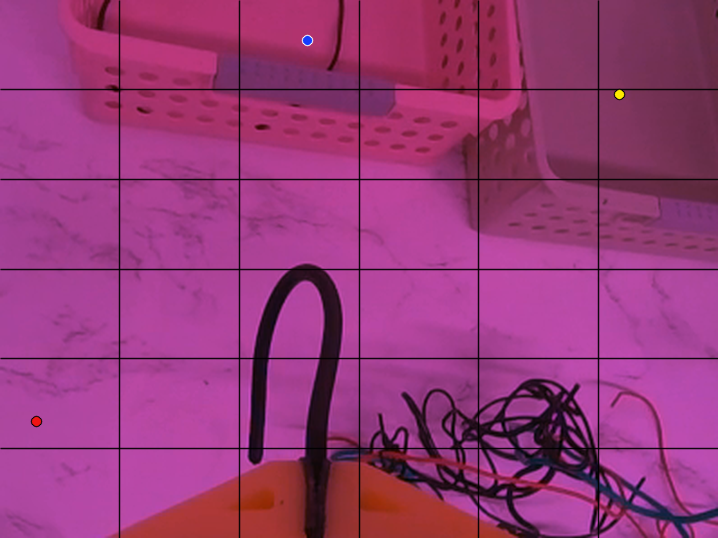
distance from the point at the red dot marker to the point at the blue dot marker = 0.252 m.
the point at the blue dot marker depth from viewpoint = 0.407 m.
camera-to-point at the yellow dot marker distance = 0.475 m.
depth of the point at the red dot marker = 0.300 m.
